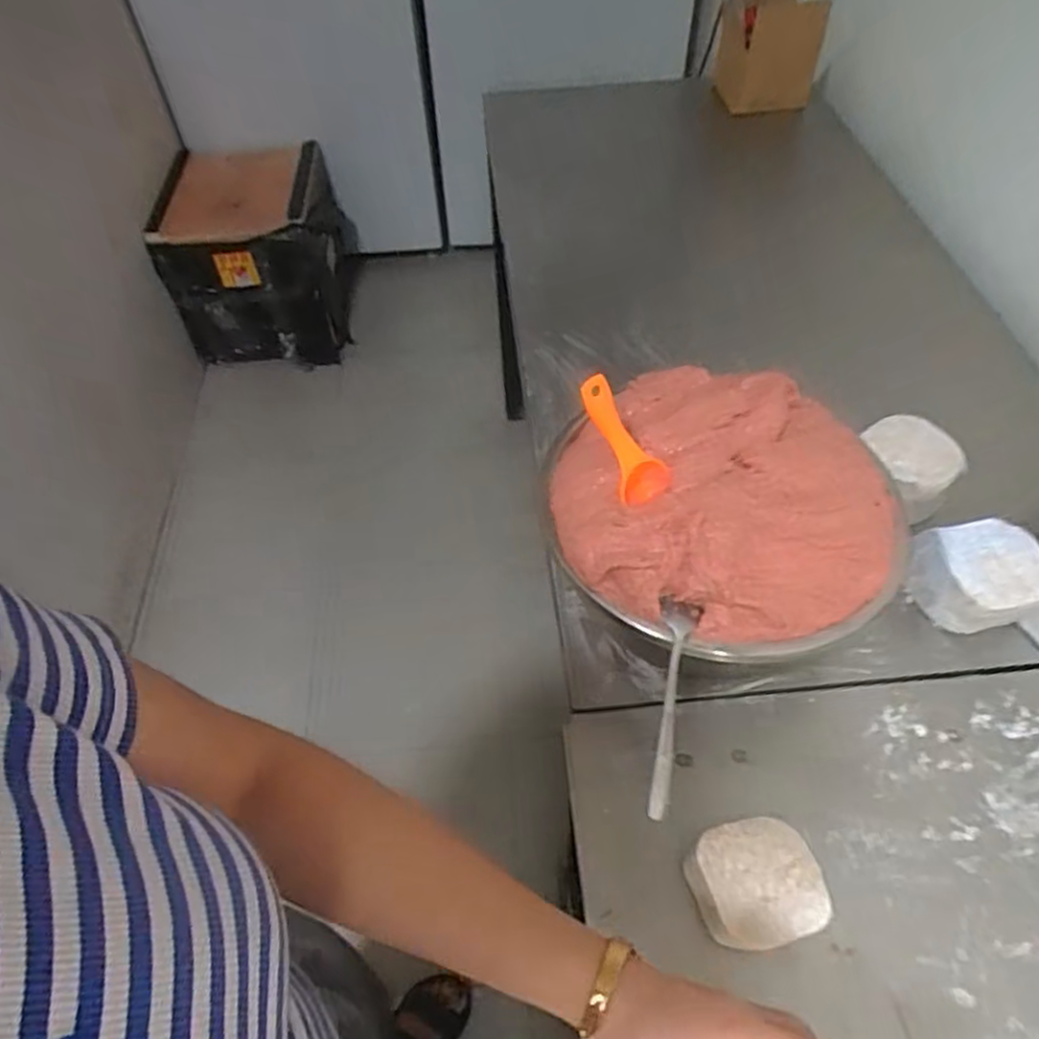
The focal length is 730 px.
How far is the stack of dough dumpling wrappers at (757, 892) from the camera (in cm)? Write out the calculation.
Opposite edges: (729, 821), (777, 948)
Real size ≈ 9.6 cm
Size in pixels = √((777 - 729)² + (948 - 821)²) = 136 px
Depth = focal length × real size / size in pixels = 730 × 9.6 / 136 = 51.5 cm
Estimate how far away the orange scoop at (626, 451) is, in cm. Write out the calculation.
Opposite edges: (598, 373), (650, 500)
Real size ≈ 9.7 cm
Size in pixels = √((650 - 598)² + (500 - 373)²) = 137 px
Depth = focal length × real size / size in pixels = 730 × 9.7 / 137 = 51.7 cm
